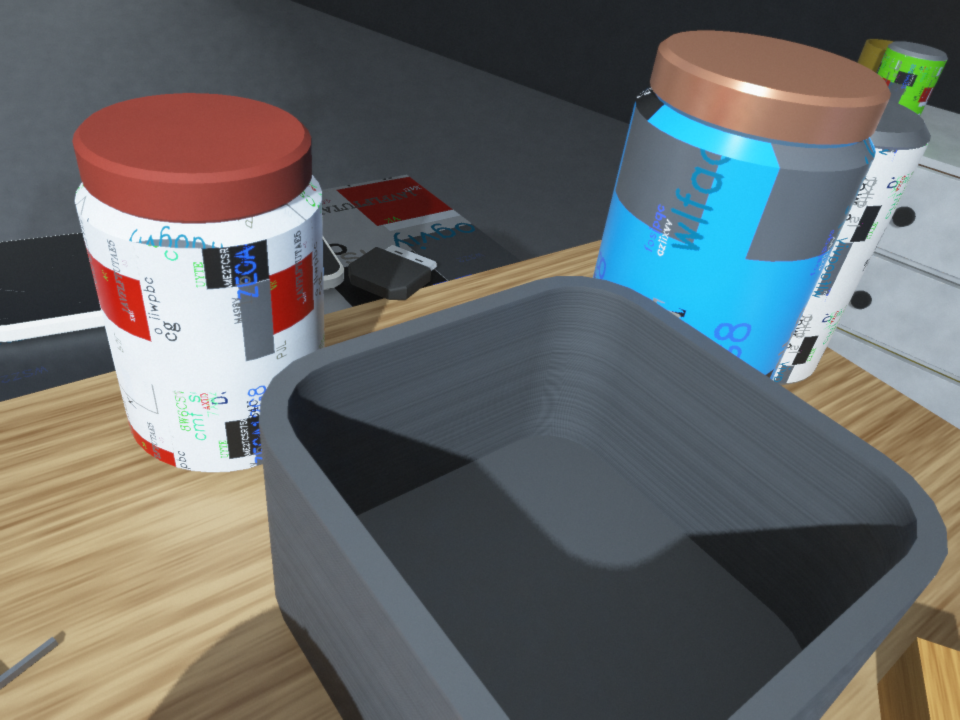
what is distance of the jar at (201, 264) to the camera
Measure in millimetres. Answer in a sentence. The camera sees the jar at (201, 264) at a depth of 206 millimetres.
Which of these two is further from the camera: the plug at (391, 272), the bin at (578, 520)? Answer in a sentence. Comparing the bin at (578, 520) and the plug at (391, 272), the more distant object is the plug.
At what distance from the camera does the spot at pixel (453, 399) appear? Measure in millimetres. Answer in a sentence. The z-distance from the camera to the spot at pixel (453, 399) is 249 millimetres.
